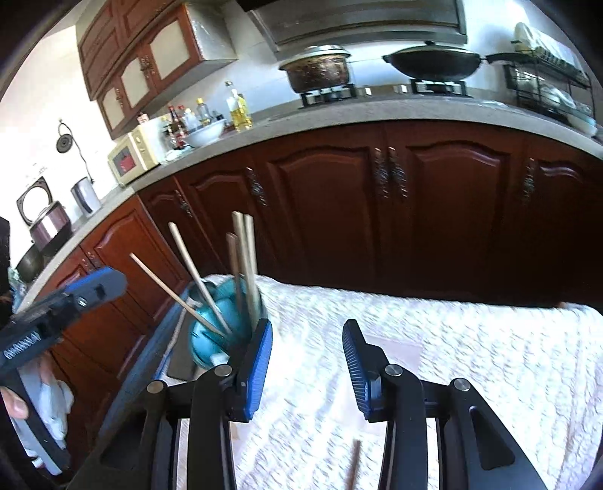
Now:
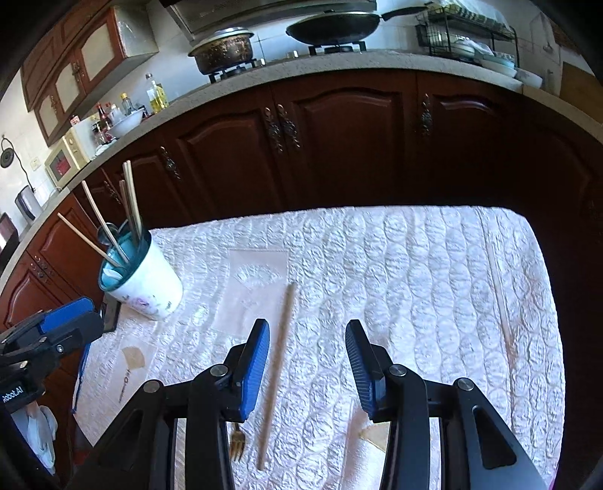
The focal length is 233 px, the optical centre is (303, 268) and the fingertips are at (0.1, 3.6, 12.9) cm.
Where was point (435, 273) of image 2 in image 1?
[538, 379]
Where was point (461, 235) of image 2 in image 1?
[563, 343]
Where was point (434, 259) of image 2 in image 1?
[540, 367]
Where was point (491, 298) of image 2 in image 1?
[568, 402]
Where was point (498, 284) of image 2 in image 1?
[576, 389]
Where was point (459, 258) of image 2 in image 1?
[557, 366]
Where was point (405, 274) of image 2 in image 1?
[516, 380]
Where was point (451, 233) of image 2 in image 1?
[556, 342]
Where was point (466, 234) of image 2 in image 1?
[566, 342]
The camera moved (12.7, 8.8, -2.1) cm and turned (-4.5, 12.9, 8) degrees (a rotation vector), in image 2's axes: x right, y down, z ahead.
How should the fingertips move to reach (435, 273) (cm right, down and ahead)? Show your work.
In image 1: (538, 379)
Lens distortion: too large to triangulate
Estimated depth ≈ 26.2 cm
Right of the camera ≈ 16.8 cm
Down from the camera ≈ 0.7 cm
Offset = (right, down, depth) - fingertips = (16.8, 0.7, 26.2) - (0.1, 3.6, 12.9) = (16.7, -2.9, 13.3) cm
If I closed now, would that point be between the fingertips? no
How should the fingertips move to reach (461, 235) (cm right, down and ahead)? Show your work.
In image 1: (563, 343)
Lens distortion: too large to triangulate
Estimated depth ≈ 26.1 cm
Right of the camera ≈ 21.4 cm
Down from the camera ≈ -4.5 cm
Offset = (right, down, depth) - fingertips = (21.4, -4.5, 26.1) - (0.1, 3.6, 12.9) = (21.3, -8.1, 13.2) cm
If I closed now, would that point be between the fingertips? no
